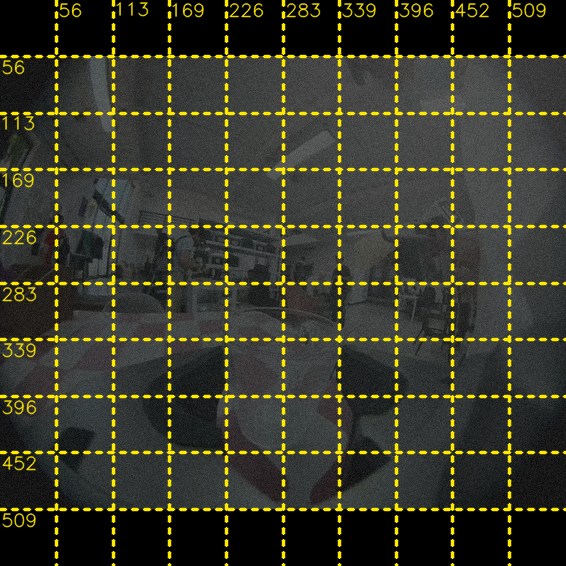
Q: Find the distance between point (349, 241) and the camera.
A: 5.28 meters
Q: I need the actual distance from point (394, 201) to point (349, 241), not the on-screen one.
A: 3.04 meters
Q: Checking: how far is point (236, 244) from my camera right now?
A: 2.60 meters
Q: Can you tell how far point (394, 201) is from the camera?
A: 2.25 meters
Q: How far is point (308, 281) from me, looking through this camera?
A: 2.63 meters
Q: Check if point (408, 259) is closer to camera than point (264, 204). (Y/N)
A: Y
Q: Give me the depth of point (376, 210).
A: 2.83 meters
